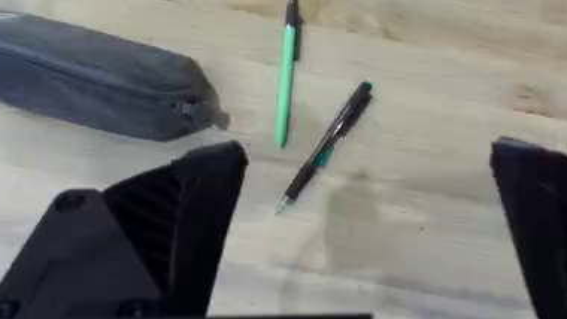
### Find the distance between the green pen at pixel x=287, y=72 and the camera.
Roughly 0.508 m

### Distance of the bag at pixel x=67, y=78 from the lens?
Roughly 0.440 m

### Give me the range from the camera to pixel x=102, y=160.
Roughly 0.531 m

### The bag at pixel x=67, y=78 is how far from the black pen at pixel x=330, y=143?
Roughly 0.220 m

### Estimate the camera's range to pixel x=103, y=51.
Roughly 0.459 m

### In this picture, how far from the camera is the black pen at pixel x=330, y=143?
Roughly 0.501 m

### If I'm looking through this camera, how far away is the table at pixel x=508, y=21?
Roughly 0.493 m

